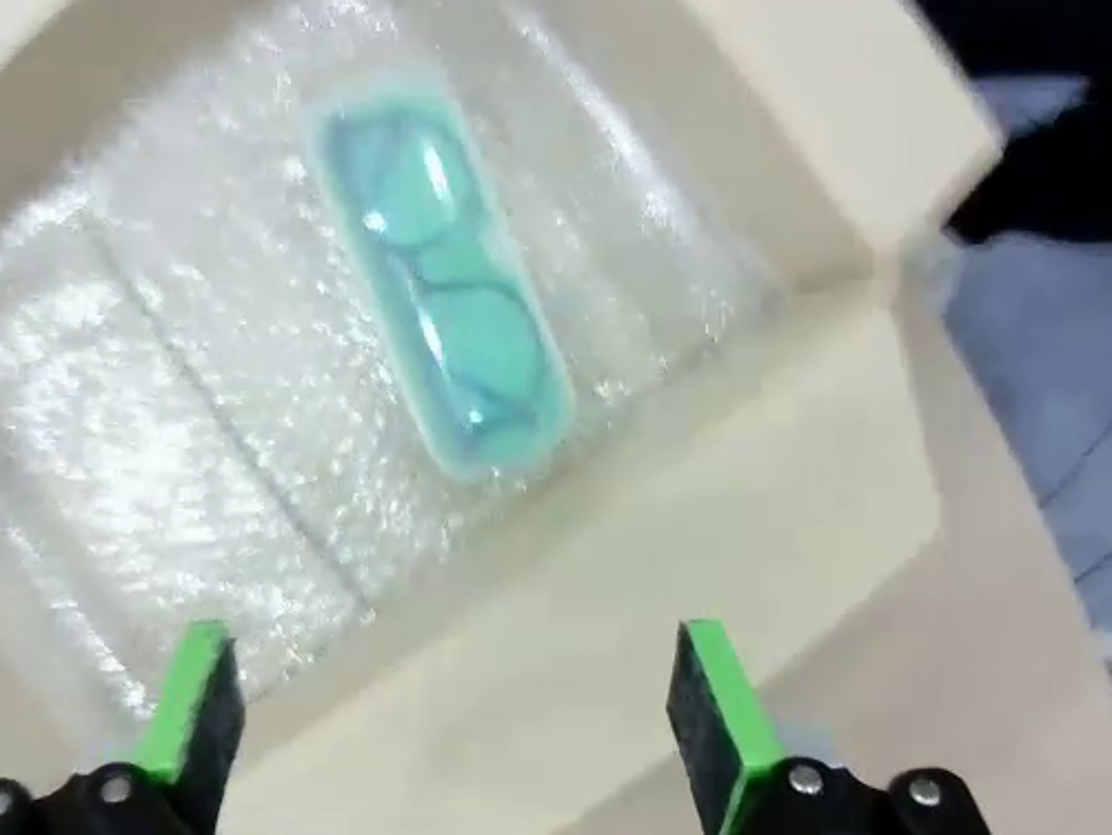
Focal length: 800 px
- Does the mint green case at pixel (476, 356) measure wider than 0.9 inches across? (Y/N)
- Y
